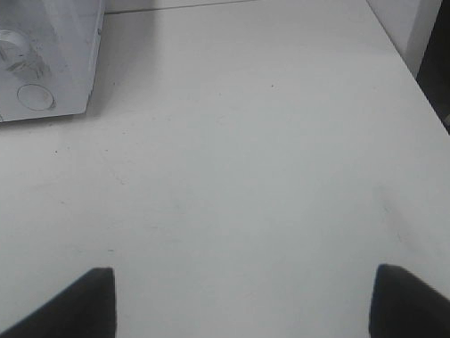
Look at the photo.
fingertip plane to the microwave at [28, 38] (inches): 14.0
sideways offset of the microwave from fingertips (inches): left: 7.9
